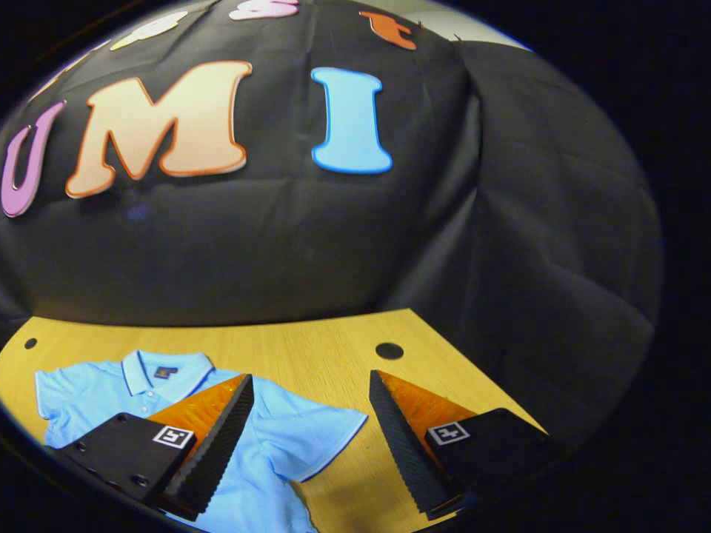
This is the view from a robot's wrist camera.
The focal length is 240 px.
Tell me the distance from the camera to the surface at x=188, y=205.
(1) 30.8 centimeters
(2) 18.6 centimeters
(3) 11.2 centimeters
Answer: (1)
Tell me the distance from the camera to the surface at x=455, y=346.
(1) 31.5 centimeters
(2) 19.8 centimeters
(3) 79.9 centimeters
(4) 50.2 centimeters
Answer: (3)
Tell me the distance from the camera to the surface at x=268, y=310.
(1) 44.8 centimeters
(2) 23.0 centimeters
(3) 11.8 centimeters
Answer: (1)
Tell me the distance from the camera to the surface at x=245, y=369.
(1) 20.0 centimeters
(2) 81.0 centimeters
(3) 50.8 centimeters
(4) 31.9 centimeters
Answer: (4)
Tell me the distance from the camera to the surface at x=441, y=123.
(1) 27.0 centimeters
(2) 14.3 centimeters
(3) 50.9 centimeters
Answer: (3)
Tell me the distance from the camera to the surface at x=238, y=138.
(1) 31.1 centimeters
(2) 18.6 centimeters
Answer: (1)
